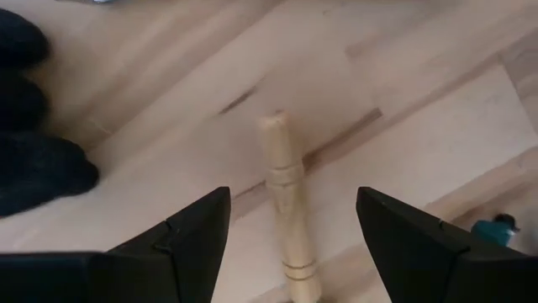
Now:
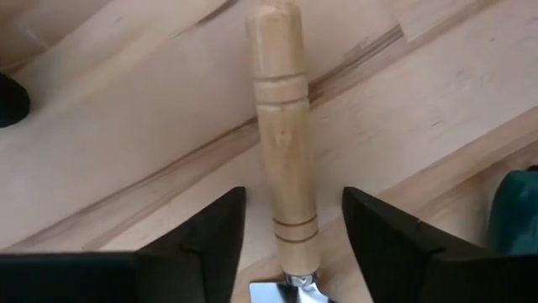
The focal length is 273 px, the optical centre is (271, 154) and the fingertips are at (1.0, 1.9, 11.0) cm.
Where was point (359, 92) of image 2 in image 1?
[349, 158]
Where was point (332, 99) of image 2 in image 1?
[328, 164]
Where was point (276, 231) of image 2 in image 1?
[285, 270]
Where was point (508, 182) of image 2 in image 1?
[475, 230]
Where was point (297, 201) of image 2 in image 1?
[299, 250]
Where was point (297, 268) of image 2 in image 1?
[301, 299]
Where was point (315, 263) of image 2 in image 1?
[317, 293]
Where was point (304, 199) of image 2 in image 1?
[304, 249]
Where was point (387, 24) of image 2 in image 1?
[368, 108]
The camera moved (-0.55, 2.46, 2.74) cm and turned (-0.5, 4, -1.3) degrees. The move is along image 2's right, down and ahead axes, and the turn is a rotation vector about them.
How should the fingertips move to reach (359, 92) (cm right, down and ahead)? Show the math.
Same point in image 1: (349, 158)
Lens distortion: small
With the camera's turn undone = (349, 158) rotated by (0.5, -4, 1.3) degrees = (329, 157)
Shift in y = 157 − 92 = 65 px
Pixels from centre = 157 − 154 = 3 px
Depth = (focal length × move down − pixels from centre × move ahead) / shift = (273 × 2.46 − 3 × 2.74) / 65 = (671.58 − 8.22) / 65 = 663.36 / 65 = 10.2 cm
Right of the camera = (x − centre x) × depth / focal length = (359 − 271) × 10.2 / 273 = 3.3 cm
Down from the camera = (y − centre y) × depth / focal length = (92 − 154) × 10.2 / 273 = -2.3 cm
From the fingertips = (right, down, depth) − fingertips = (3.3, -2.3, 10.2) − (1.0, 1.9, 11.0) = (2.3, -4.2, -0.8) cm
Would the fingertips close on that exact spot? no
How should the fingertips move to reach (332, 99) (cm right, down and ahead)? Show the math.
Same point in image 1: (328, 164)
Lens distortion: small
With the camera's turn undone = (328, 164) rotated by (0.5, -4, 1.3) degrees = (308, 163)
Shift in y = 163 − 99 = 64 px
Pixels from centre = 163 − 154 = 9 px
Depth = (focal length × move down − pixels from centre × move ahead) / shift = (273 × 2.46 − 9 × 2.74) / 64 = (671.58 − 24.66) / 64 = 646.92 / 64 = 10.1 cm
Right of the camera = (x − centre x) × depth / focal length = (332 − 271) × 10.1 / 273 = 2.3 cm
Down from the camera = (y − centre y) × depth / focal length = (99 − 154) × 10.1 / 273 = -2.0 cm
From the fingertips = (right, down, depth) − fingertips = (2.3, -2.0, 10.1) − (1.0, 1.9, 11.0) = (1.3, -3.9, -0.9) cm
Would the fingertips close on that exact spot? no
